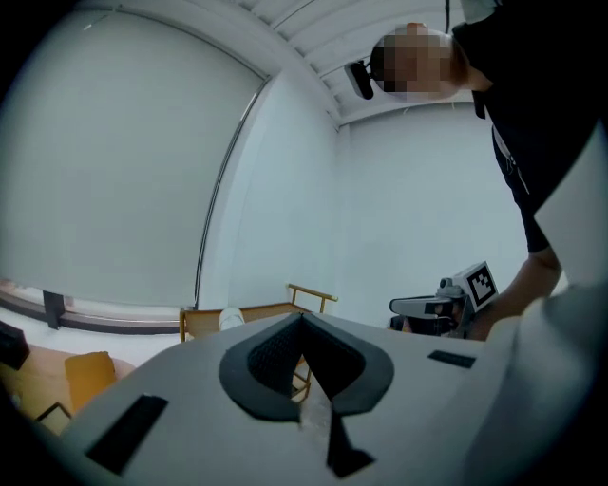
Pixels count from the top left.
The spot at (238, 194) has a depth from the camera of 69.6 cm.
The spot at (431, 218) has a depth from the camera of 93.4 cm.
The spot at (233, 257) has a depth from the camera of 68.4 cm.
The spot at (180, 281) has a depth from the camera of 59.6 cm.
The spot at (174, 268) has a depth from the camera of 57.5 cm.
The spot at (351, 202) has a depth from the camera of 139.7 cm.
